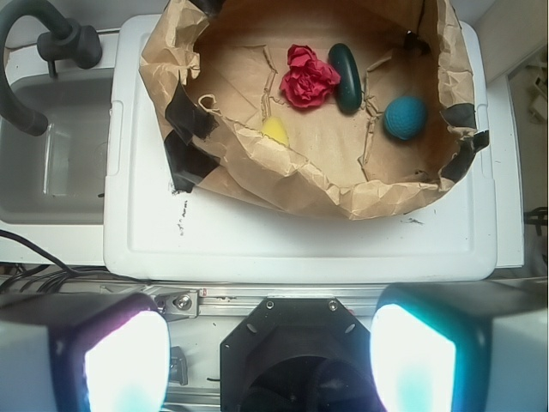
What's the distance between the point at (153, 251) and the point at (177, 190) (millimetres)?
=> 71 mm.
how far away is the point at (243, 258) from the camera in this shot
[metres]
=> 0.302 m.
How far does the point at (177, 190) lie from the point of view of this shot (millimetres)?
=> 309 mm.
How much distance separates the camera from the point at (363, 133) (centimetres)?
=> 29.1 cm.
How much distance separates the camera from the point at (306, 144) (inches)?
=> 11.4 in.
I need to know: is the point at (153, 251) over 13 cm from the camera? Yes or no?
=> Yes.
